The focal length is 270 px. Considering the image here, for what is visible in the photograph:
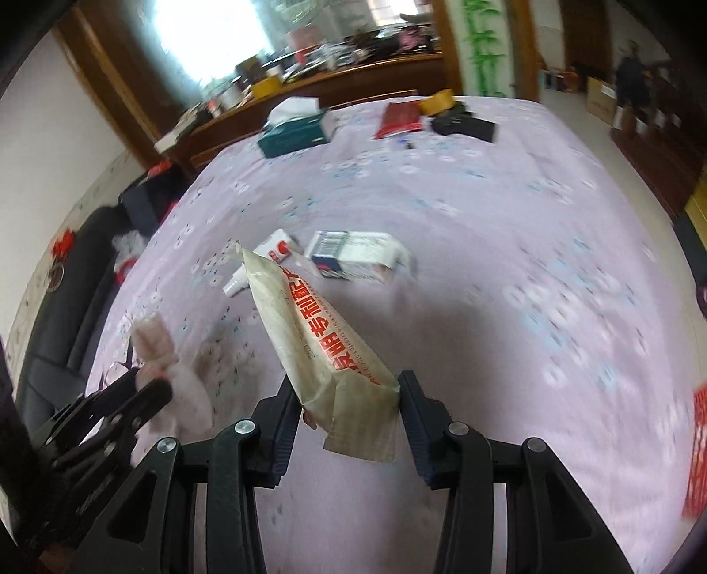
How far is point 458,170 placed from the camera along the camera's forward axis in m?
0.303

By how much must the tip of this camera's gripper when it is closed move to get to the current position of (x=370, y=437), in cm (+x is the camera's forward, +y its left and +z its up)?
(-3.1, -0.8, -1.6)

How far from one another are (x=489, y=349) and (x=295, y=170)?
410 mm

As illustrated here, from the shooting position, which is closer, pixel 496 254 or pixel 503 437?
pixel 503 437

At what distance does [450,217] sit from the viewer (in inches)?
10.45

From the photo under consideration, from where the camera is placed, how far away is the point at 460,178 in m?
0.294

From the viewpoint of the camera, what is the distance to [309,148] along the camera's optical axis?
0.460 meters

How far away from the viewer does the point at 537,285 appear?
196 millimetres

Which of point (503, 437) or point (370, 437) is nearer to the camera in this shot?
point (370, 437)

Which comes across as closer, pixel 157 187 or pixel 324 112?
pixel 324 112

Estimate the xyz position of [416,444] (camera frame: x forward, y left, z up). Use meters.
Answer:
(0.079, -0.023, -0.046)

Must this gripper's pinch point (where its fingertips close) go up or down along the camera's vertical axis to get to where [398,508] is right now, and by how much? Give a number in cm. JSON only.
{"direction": "down", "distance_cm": 10.5}

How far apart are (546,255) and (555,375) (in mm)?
117

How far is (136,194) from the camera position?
84.7 cm

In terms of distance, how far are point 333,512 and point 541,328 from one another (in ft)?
0.704

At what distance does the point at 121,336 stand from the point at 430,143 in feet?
2.031

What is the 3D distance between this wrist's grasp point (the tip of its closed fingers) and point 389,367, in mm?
84

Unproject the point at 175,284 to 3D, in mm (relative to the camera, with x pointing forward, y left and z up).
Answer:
(366, 274, 32)

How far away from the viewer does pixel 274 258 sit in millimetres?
291

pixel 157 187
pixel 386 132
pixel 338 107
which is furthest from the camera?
pixel 157 187

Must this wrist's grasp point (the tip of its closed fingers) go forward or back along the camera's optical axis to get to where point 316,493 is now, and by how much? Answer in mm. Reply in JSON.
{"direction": "forward", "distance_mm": 39}

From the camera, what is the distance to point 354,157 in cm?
38.8

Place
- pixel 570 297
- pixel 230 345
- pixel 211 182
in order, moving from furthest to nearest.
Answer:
pixel 211 182, pixel 230 345, pixel 570 297

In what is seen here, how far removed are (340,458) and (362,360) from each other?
0.119 metres

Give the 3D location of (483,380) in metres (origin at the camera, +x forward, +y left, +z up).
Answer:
(0.176, -0.099, -0.056)

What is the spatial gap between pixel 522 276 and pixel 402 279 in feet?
0.372

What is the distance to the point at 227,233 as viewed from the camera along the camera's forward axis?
38.5 cm
